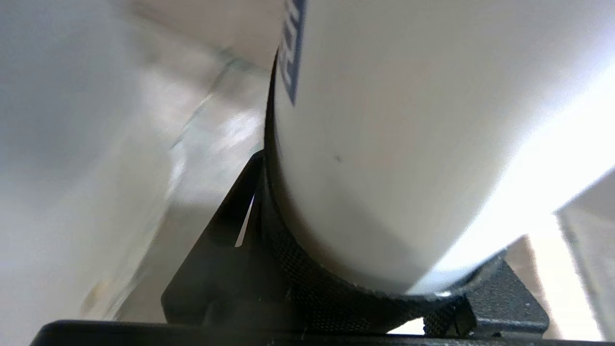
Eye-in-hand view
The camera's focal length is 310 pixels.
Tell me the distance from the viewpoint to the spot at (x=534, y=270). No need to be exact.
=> approx. 9 inches
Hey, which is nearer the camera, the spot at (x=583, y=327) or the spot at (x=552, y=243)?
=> the spot at (x=583, y=327)
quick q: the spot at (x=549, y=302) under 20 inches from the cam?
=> yes
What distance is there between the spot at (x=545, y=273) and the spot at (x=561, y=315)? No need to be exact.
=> approx. 1 inch
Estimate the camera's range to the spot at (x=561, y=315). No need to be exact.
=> approx. 8 inches
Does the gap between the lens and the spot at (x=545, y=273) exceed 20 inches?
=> no
